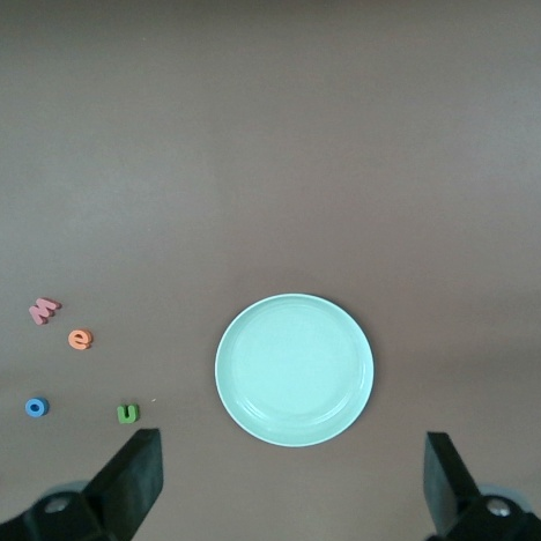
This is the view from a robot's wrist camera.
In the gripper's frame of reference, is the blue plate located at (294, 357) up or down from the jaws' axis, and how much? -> down by 0.088 m
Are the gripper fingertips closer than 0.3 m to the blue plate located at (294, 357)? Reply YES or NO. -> NO
